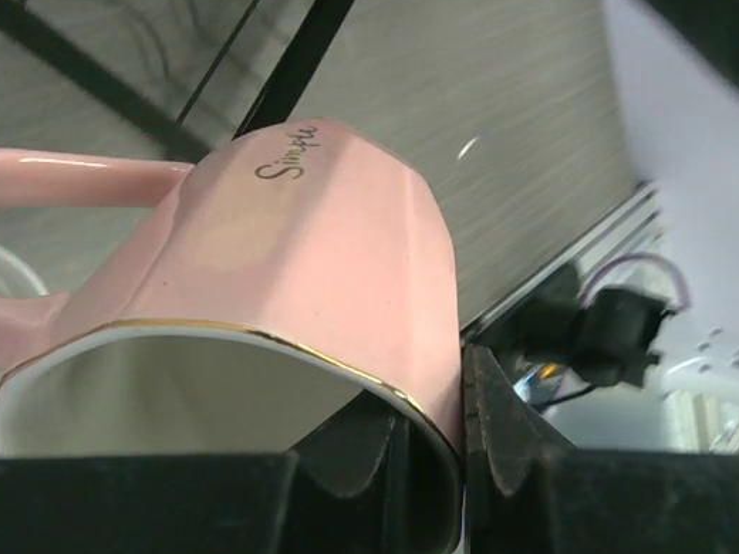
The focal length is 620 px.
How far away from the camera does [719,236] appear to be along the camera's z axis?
2.429 feet

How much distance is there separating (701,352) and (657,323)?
0.143 feet

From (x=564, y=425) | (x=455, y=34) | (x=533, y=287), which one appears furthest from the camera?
(x=564, y=425)

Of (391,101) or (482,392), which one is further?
(391,101)

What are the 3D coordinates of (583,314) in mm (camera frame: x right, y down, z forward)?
(204, 36, 565)

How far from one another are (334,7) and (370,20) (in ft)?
0.31

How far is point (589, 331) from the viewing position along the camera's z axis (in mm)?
526

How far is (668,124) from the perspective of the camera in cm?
71.7

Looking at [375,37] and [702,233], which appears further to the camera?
[702,233]

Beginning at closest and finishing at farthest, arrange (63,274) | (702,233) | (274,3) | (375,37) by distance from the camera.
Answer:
(63,274)
(274,3)
(375,37)
(702,233)

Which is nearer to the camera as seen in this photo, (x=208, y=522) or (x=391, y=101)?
(x=208, y=522)

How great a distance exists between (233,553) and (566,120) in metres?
0.68

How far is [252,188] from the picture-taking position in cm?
12.6

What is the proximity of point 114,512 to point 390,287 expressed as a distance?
0.08 meters

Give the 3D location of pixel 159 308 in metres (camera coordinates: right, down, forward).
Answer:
(-0.030, 0.005, 0.094)

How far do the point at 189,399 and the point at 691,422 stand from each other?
964mm

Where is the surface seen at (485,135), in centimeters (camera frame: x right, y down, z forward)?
(11.0, -13.3, 57.0)

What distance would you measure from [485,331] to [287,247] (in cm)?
49.7

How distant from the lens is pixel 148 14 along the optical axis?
364 millimetres

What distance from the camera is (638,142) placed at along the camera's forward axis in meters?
0.76

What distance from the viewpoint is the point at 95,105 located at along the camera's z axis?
0.36 metres

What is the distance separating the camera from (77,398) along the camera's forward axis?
121mm

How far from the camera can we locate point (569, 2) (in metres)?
0.64
